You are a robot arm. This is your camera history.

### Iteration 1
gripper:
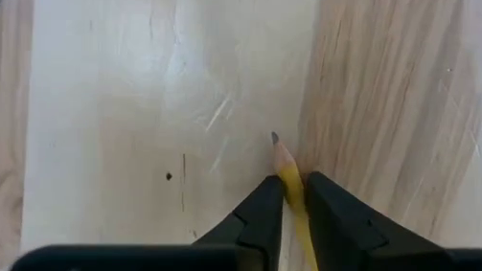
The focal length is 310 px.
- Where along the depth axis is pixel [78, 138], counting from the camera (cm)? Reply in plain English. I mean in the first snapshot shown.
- Its depth is about 10.8 centimetres.
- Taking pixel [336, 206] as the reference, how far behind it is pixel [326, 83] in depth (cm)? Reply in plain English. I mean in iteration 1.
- Pixel [326, 83] is 2.2 centimetres farther back.

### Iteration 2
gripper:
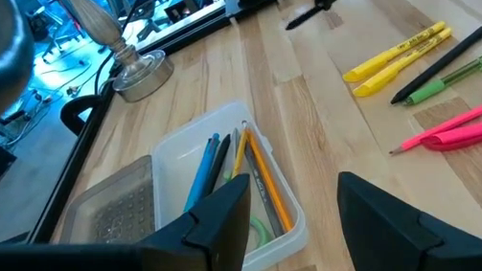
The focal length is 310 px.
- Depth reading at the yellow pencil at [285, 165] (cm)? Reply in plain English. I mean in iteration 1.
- Depth: 9.9 centimetres.

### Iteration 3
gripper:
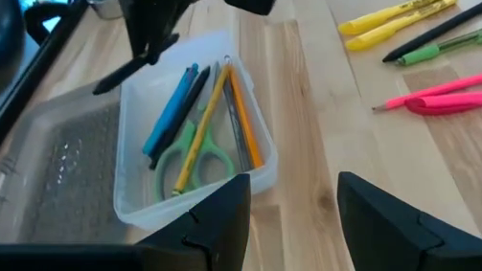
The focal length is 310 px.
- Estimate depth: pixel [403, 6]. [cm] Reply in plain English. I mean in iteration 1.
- Approximately 9.2 centimetres.
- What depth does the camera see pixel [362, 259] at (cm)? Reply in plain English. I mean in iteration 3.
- 8.3 centimetres.
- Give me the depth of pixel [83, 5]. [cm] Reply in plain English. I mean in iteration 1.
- 9.9 centimetres, roughly.
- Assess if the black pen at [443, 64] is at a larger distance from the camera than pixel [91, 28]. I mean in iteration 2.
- No.
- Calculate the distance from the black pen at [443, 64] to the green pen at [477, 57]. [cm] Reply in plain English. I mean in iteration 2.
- Looks like 3.4 centimetres.
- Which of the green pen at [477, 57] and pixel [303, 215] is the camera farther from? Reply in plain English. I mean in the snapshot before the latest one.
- The green pen at [477, 57], by depth.
